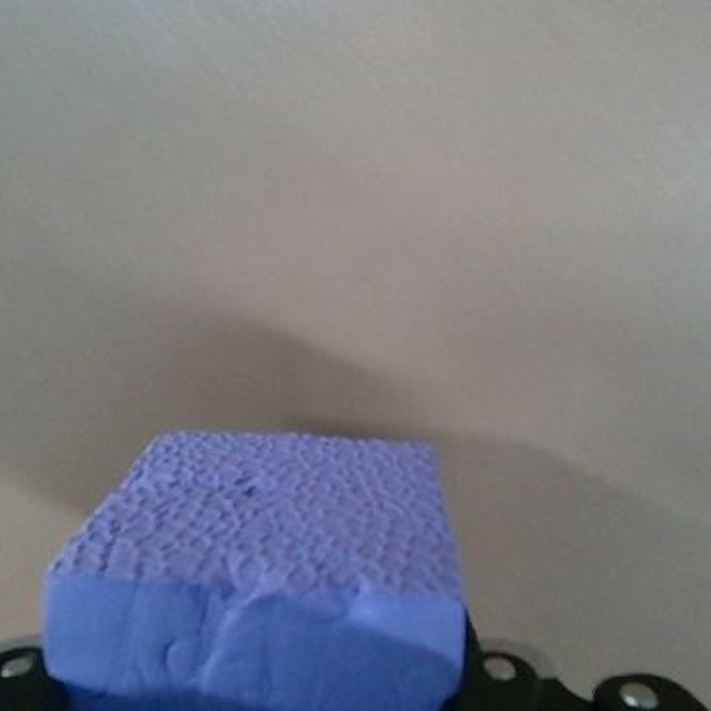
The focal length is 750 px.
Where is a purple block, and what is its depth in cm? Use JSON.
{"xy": [255, 619], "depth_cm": 10.0}
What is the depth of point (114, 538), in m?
0.111
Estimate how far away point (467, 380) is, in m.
0.191
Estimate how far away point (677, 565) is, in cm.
19.3
